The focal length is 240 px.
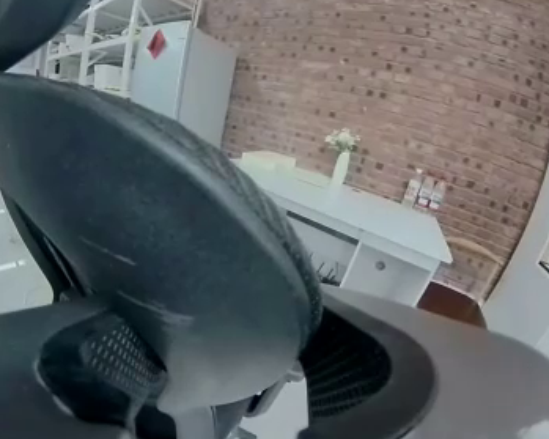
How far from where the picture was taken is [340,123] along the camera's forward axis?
1420 mm

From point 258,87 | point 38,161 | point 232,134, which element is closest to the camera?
point 38,161

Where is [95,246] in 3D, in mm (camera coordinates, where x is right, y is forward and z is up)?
(-52, 59, -10)

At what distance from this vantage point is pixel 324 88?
1386 millimetres

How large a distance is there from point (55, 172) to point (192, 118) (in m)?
1.555

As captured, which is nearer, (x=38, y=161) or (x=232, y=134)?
(x=38, y=161)

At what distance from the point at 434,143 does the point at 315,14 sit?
1118mm

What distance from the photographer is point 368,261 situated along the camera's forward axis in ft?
4.483

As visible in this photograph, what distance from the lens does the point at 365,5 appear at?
1089mm

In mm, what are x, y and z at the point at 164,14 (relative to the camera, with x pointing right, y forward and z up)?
(-1010, 1578, 1936)

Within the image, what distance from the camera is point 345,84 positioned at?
4.347 feet

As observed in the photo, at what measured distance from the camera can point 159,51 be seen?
1123mm

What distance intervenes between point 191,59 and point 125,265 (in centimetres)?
150.9

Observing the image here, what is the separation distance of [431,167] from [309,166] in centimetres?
76.3

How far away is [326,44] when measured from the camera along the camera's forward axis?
1.280 metres

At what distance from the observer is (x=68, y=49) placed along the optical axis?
1.689m

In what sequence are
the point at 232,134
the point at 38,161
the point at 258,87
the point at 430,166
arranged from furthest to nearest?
1. the point at 232,134
2. the point at 258,87
3. the point at 430,166
4. the point at 38,161

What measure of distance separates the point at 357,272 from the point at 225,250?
4.150 ft

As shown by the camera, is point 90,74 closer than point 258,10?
No

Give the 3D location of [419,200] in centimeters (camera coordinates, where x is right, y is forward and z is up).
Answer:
(83.1, 129.8, 8.1)

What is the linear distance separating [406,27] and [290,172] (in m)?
1.143

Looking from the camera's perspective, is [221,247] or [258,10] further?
[258,10]

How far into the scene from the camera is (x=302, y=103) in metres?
1.478
